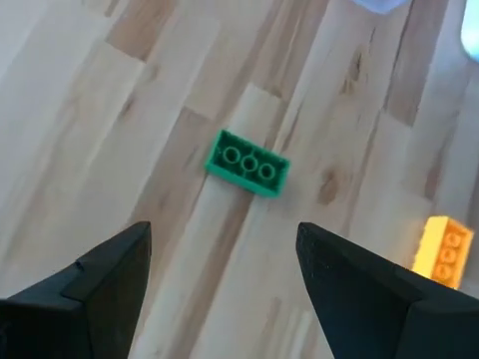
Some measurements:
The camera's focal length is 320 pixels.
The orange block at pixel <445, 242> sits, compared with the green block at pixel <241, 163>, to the right in the photo.
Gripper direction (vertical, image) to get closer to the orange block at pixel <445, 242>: down.
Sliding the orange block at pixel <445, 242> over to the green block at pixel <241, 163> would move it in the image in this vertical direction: up.
